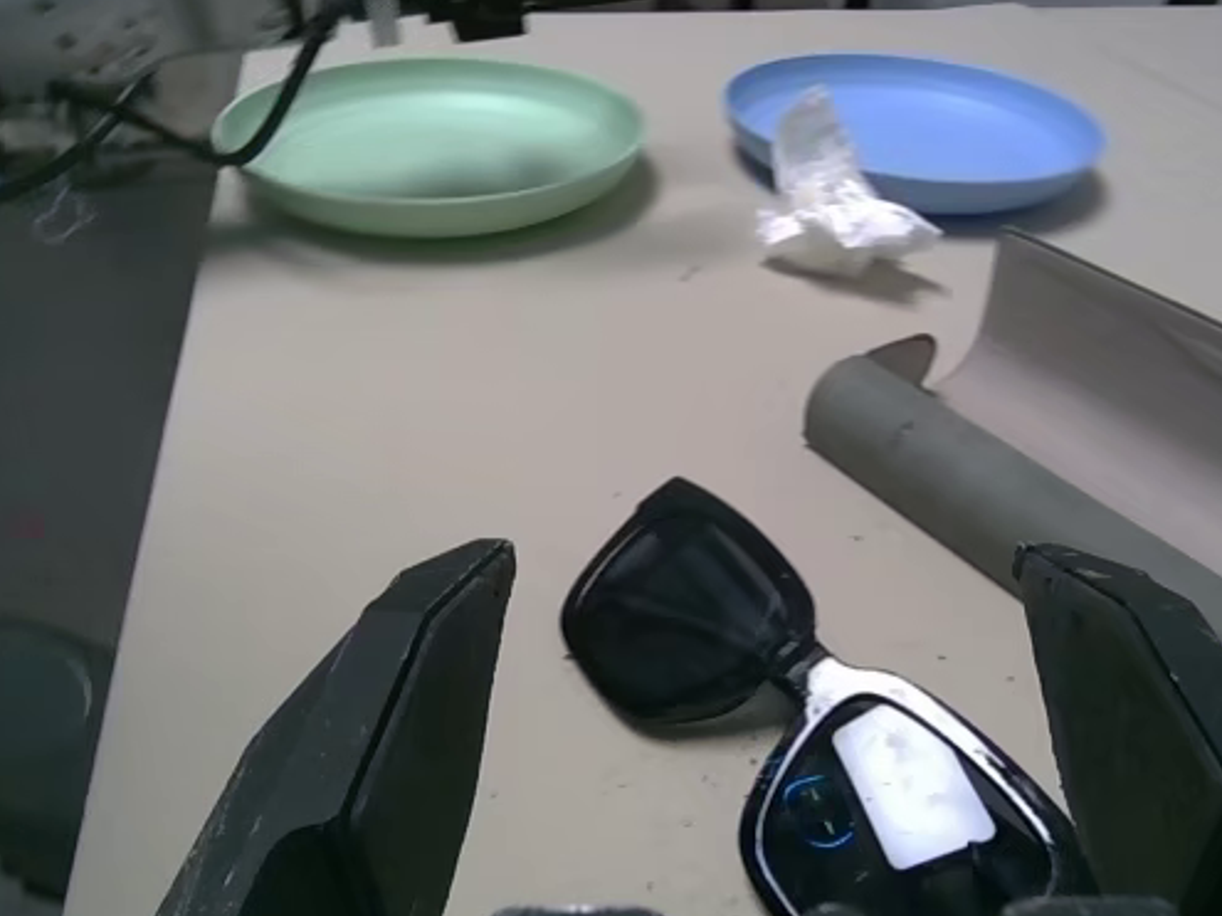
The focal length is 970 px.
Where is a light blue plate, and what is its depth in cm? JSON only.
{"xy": [954, 139], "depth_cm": 50.1}
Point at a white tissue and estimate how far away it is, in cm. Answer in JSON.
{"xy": [833, 225], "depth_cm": 37.8}
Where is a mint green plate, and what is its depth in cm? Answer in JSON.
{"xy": [406, 146], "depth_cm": 46.2}
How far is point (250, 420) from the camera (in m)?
0.284
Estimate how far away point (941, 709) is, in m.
0.193
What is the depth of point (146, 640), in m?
0.216
